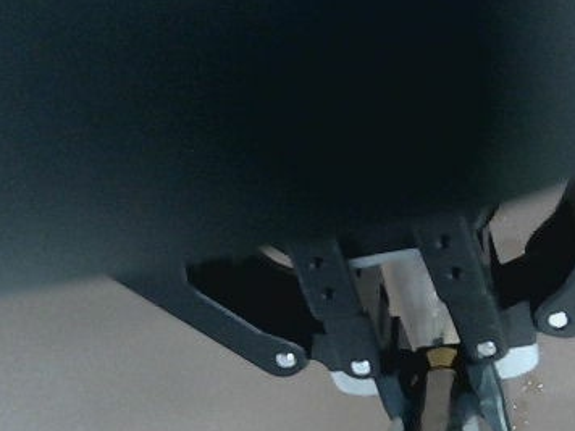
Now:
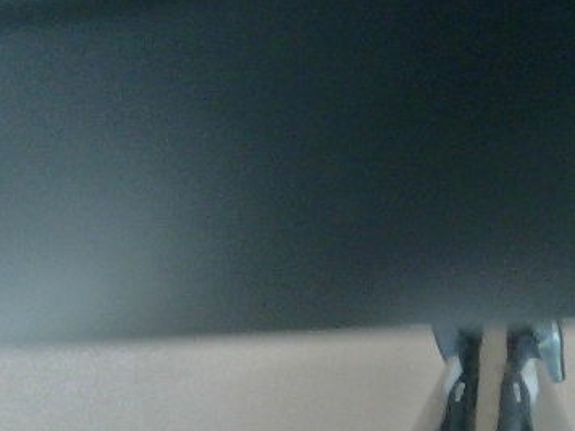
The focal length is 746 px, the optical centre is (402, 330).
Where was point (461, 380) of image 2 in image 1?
out of view
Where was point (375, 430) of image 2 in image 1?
out of view
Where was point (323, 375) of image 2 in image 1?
out of view
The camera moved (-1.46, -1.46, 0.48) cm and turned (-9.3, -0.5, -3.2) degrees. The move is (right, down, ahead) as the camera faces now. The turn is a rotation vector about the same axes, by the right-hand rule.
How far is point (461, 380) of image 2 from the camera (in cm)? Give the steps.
Same point in image 1: out of view, so can't triangulate
Depth by eye ≈ 18.1 cm
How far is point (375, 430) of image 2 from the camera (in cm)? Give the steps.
Same point in image 1: out of view, so can't triangulate
Depth by eye ≈ 36.2 cm
